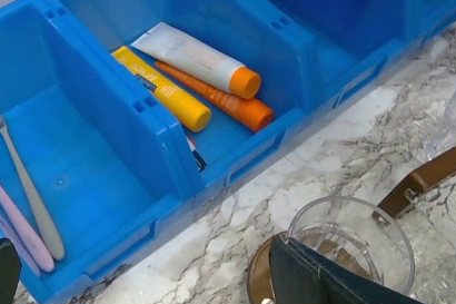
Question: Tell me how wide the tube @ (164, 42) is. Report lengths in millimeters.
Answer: 34

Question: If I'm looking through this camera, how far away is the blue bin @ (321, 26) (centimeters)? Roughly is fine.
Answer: 53

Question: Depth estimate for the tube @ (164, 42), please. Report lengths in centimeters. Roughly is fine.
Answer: 49

